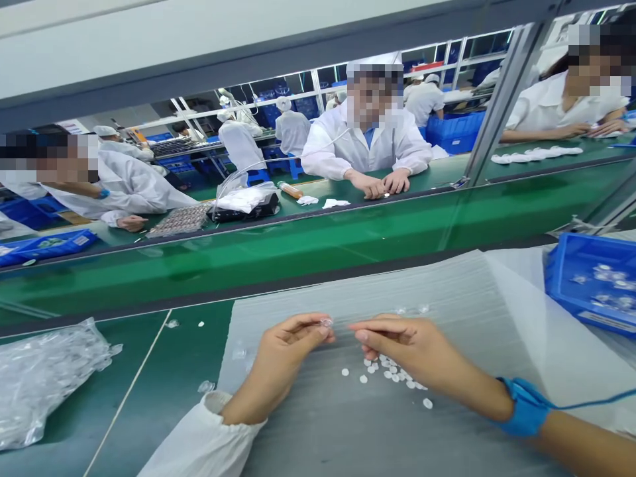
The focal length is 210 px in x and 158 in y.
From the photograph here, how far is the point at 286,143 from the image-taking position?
2.82 metres

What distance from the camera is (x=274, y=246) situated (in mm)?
884

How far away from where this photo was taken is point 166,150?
9.971ft

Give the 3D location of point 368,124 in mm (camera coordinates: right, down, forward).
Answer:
(219, -665, 904)

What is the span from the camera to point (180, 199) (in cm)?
113.3

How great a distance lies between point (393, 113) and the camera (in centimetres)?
91.7

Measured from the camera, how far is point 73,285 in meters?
1.02

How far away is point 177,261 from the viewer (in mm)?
1078

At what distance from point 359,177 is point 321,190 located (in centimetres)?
23.0

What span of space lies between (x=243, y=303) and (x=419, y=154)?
933mm

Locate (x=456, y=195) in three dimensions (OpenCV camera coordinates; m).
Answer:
(0.505, -0.207, 0.749)

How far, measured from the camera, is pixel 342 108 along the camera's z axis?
0.86 m

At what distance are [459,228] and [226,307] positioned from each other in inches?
35.46

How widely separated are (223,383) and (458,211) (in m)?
0.94

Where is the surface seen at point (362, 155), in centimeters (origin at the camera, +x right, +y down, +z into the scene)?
(21.1, -52.3, 97.5)

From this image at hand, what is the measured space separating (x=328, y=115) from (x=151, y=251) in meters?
1.27

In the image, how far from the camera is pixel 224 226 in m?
0.79
